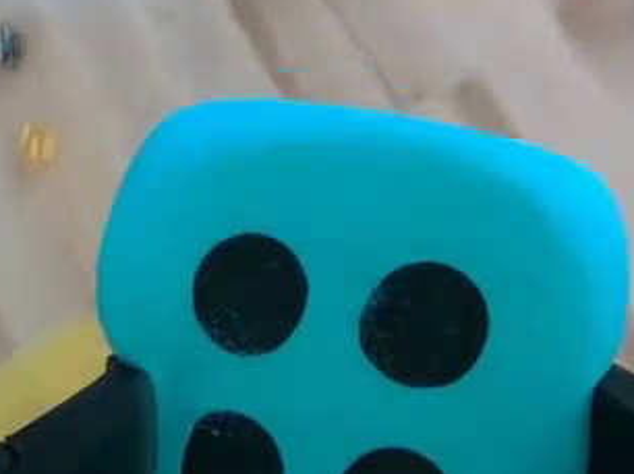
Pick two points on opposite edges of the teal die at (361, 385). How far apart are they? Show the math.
Physical size ≈ 6.7 cm
Endpoints: (113, 347), (588, 421)
Size in pixels = √((588 - 113)² + (421 - 347)²) = 481 px
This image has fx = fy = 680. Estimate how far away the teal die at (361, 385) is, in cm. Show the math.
Distance = focal length × physical size / size in pixels = 680 × 6.7 / 481 = 9.5 cm
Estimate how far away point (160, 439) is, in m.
0.097
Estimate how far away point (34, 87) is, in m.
0.349
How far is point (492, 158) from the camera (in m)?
0.090
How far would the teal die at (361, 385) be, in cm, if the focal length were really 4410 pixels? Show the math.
Distance = focal length × physical size / size in pixels = 4410 × 6.7 / 481 = 61.4 cm
